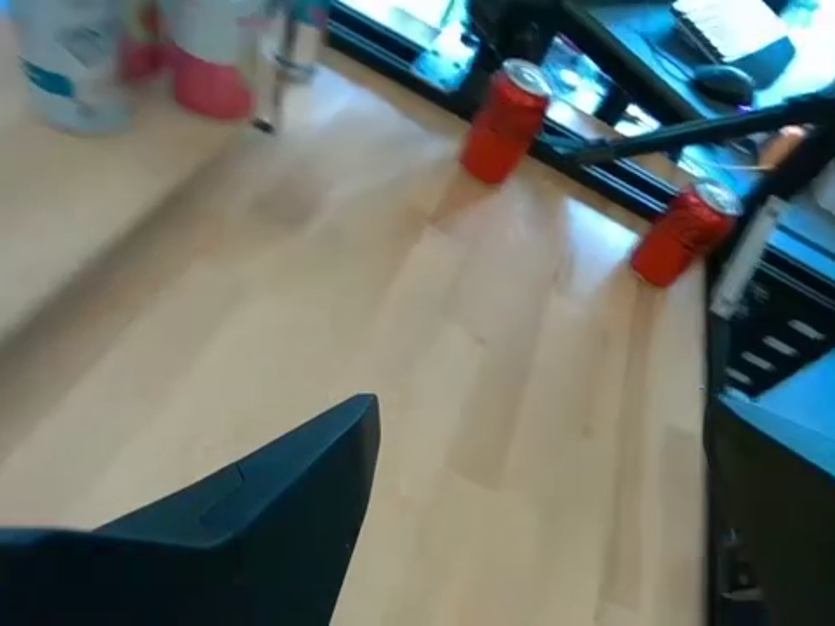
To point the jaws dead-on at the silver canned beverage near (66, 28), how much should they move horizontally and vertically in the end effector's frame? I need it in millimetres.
left: 273 millimetres, up: 107 millimetres
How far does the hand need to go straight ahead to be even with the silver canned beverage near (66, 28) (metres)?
approximately 0.290 metres
